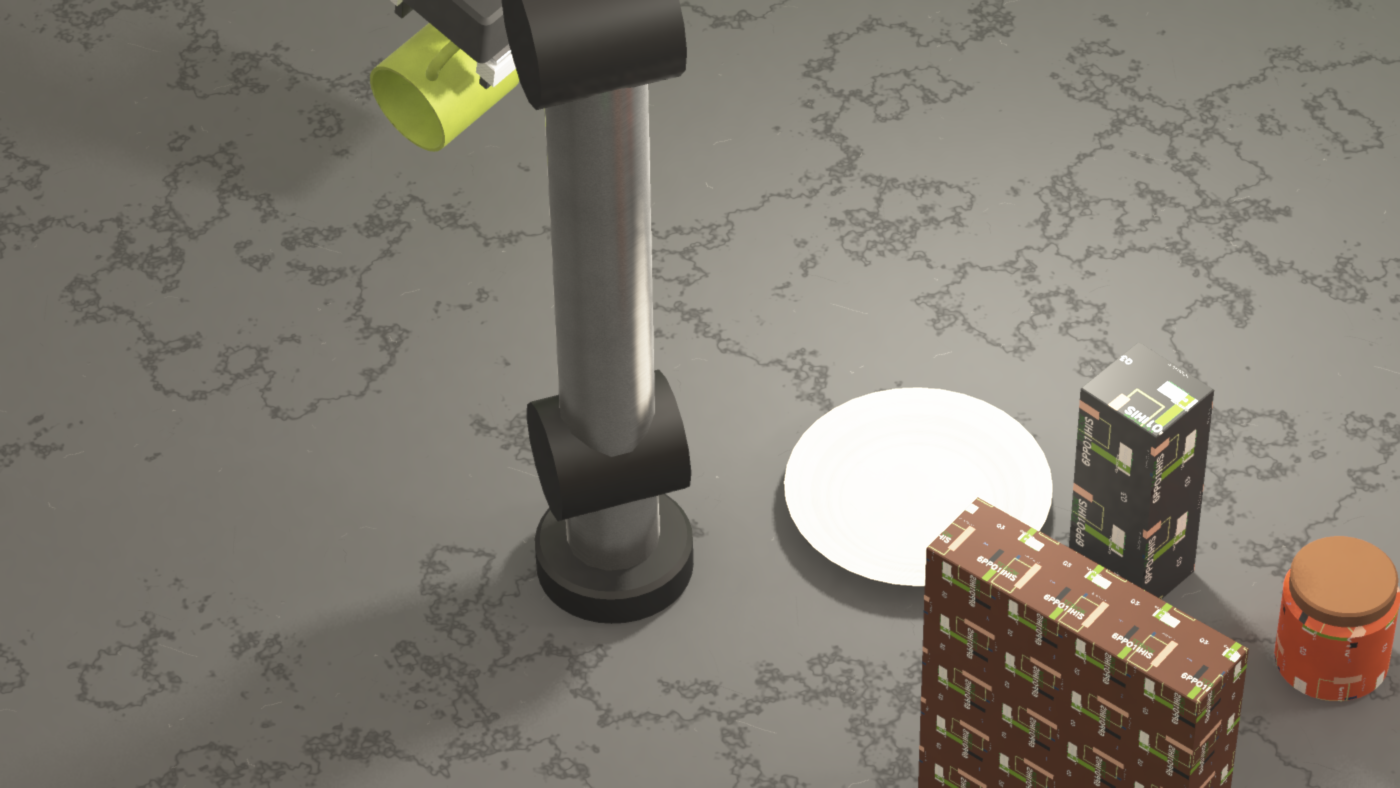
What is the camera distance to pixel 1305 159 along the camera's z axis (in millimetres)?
3088

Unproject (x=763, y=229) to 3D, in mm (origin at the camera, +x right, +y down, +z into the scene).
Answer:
(51, -132, 3044)

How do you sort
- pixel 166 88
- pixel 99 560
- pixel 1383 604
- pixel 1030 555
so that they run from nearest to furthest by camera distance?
pixel 1030 555 < pixel 1383 604 < pixel 99 560 < pixel 166 88

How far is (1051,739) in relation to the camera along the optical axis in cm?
248.2

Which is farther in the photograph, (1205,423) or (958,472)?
(958,472)

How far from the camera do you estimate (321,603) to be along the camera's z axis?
278.2 centimetres

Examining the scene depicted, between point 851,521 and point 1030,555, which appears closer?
point 1030,555

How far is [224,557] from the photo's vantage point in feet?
9.23

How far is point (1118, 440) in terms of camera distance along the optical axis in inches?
104.32

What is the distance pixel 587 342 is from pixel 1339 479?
0.63 metres

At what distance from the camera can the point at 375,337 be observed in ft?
9.74

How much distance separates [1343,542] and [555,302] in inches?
22.99

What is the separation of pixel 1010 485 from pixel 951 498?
0.148ft

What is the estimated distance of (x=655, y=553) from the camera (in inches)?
108.73

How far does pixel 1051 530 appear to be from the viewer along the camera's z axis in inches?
110.86

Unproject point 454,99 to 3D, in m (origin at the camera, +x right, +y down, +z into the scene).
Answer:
(-0.190, -0.228, 2.948)

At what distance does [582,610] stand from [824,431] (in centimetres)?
24.6
